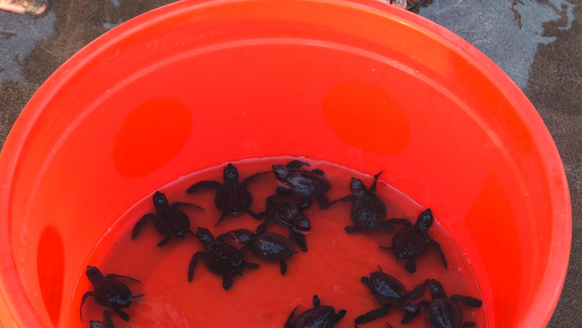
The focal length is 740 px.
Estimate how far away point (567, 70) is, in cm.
86.4
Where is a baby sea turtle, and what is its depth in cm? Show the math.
Location: (230, 193)
Opposite edges: (198, 181), (261, 215)
Size in pixels = √((261 − 198)² + (215 − 181)²) = 72 px
Real size ≈ 7.6 cm
Depth = focal length × real size / size in pixels = 740 × 7.6 / 72 = 78.1 cm
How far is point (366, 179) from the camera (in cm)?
82.4
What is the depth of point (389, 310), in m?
0.747
